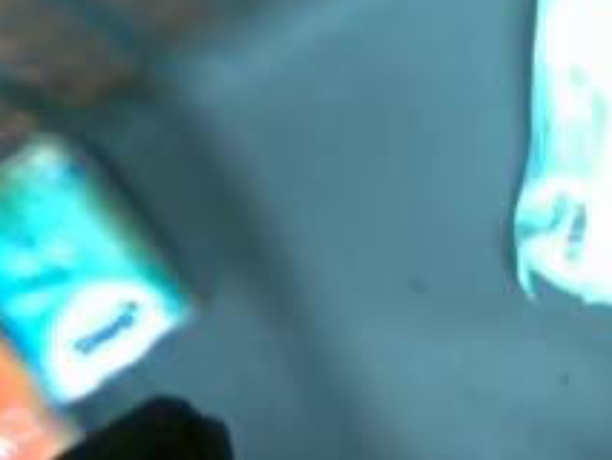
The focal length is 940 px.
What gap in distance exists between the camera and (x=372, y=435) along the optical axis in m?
0.339

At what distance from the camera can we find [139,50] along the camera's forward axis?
326 millimetres

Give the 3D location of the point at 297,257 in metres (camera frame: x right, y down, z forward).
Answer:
(-0.002, 0.009, 0.347)

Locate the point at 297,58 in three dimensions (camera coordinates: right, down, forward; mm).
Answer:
(-3, -62, 348)

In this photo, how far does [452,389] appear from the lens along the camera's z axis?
0.335 metres

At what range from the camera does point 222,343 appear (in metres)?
0.350

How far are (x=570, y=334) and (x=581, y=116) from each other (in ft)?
0.257

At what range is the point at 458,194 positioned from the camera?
0.338m

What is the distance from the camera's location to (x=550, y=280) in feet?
1.082

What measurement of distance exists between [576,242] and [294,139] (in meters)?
0.108

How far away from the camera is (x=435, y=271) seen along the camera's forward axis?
0.338 meters

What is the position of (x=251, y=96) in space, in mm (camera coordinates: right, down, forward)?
(-19, -48, 350)

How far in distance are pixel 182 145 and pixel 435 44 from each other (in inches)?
3.82

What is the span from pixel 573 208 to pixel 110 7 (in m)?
0.163

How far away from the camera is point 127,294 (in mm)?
327

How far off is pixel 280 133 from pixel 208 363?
0.274 ft

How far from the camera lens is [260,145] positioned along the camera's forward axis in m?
0.350
